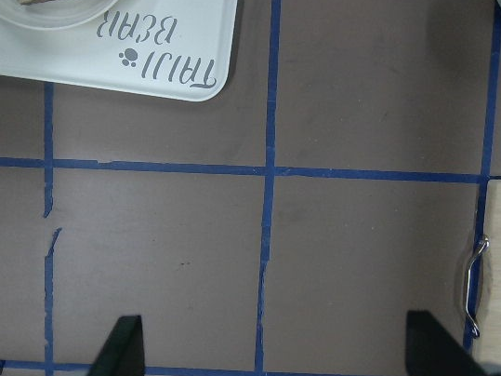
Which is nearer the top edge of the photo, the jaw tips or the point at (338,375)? the jaw tips
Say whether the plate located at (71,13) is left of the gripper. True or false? true
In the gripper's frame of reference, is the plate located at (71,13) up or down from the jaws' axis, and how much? 195 millimetres up
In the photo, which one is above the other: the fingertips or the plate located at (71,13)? the plate located at (71,13)
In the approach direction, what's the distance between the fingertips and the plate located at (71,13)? 324 millimetres
